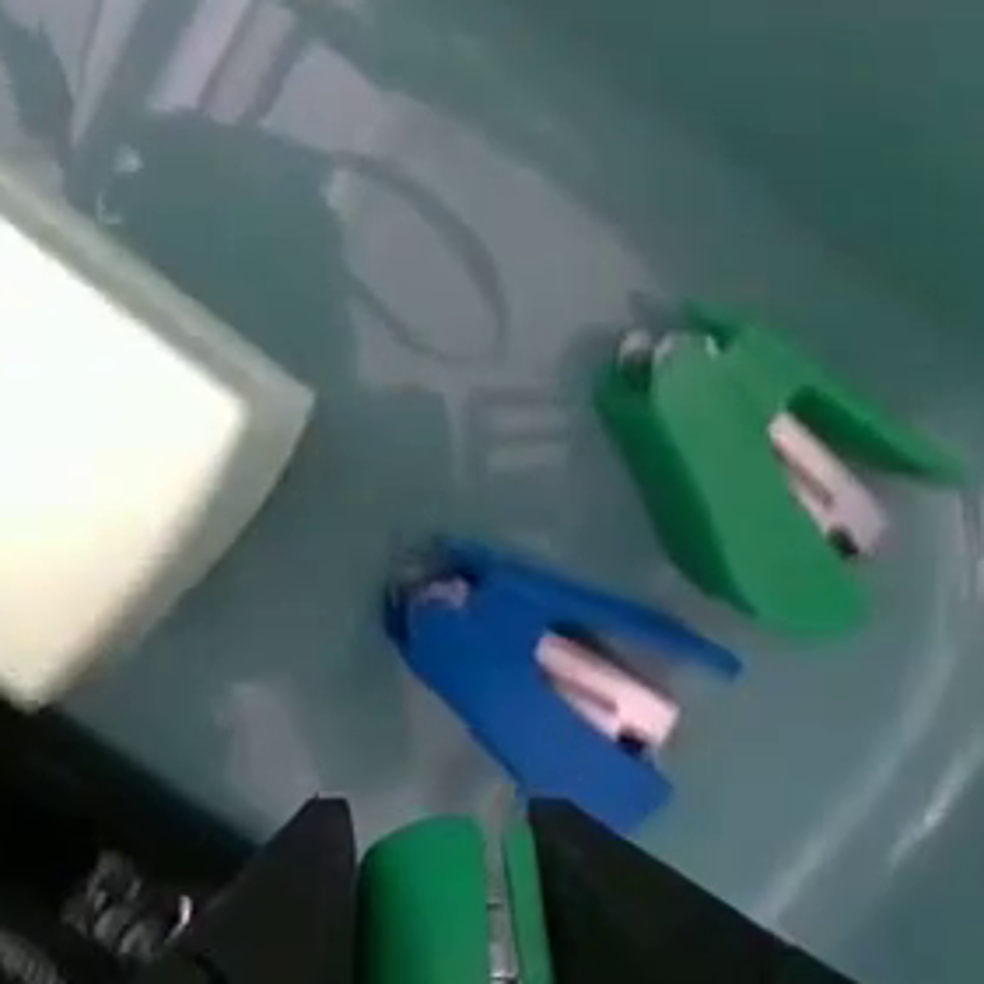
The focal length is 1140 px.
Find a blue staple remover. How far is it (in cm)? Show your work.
Location: (484, 614)
Edges: (495, 754), (587, 589)
Apparent size = √((587 - 495)² + (754 - 589)²) = 189 px
Actual size ≈ 2.1 cm
Depth = focal length × actual size / apparent size = 1140 × 2.1 / 189 = 12.7 cm
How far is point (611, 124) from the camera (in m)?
0.124
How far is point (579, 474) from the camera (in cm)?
13.7
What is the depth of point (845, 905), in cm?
16.2
